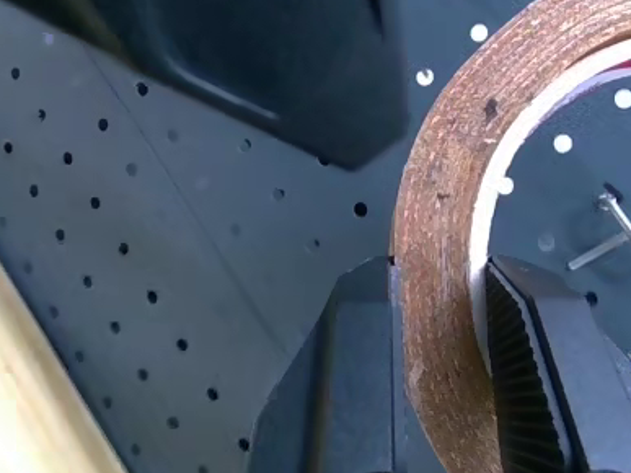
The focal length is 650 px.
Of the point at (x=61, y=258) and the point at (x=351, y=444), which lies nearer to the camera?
The point at (x=351, y=444)
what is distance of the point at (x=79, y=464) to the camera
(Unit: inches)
10.9 inches
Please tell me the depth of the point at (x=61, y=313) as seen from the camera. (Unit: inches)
11.1 inches
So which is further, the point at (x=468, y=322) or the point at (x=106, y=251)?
The point at (x=106, y=251)
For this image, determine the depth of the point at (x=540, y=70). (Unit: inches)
4.1 inches
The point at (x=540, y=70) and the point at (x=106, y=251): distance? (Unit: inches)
8.2 inches
